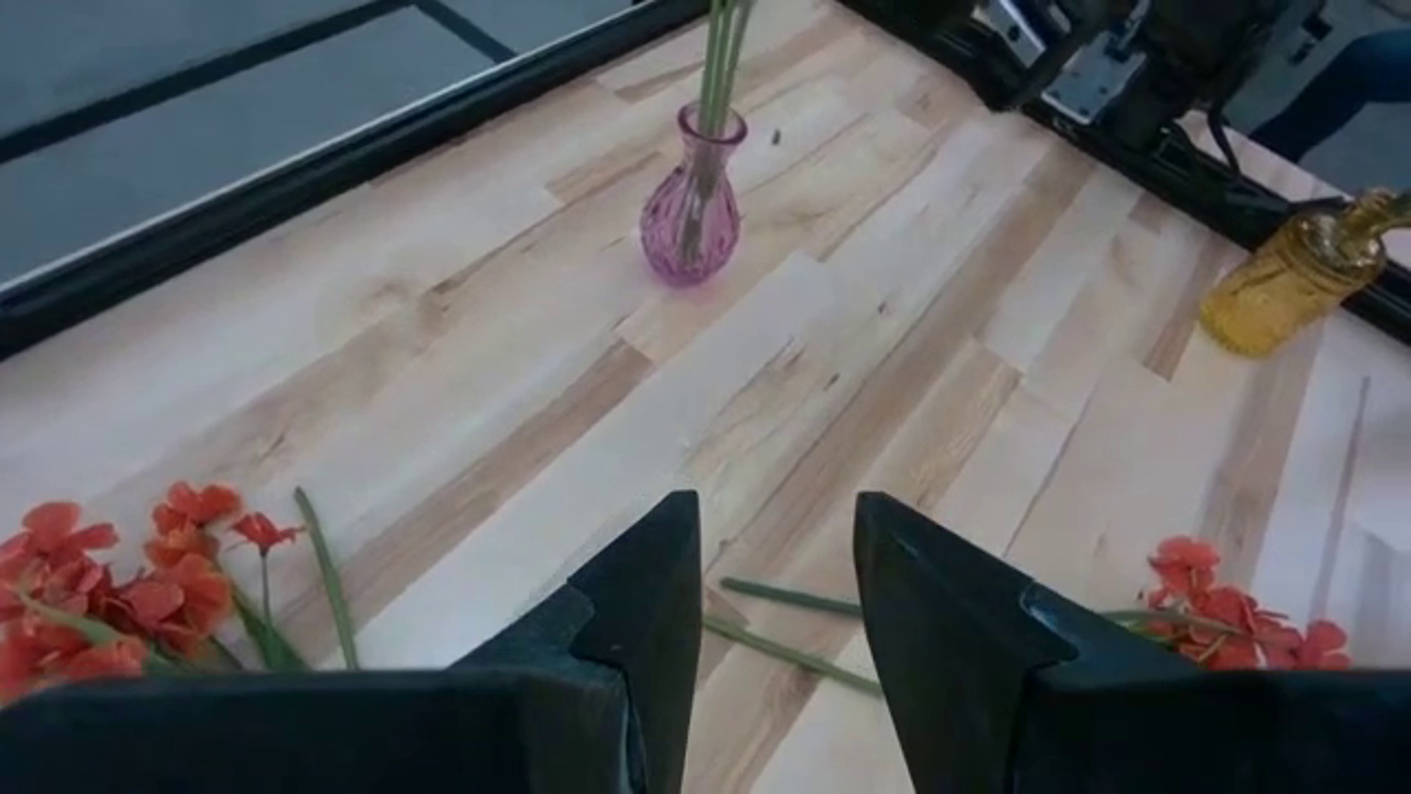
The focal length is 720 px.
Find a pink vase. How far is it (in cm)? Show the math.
Pixel: (693, 210)
Edges: (658, 189), (738, 207)
Span in pixels = sqrt((738 - 658)^2 + (207 - 189)^2) = 82 px
Physical span: about 4.8 cm
Distance = focal length * physical span / span in pixels = 720 * 4.8 / 82 = 42.1 cm
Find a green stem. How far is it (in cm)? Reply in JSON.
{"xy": [722, 627], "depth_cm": 34.9}
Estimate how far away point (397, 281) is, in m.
0.420
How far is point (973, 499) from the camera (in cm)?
41.9
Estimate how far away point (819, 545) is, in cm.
38.3
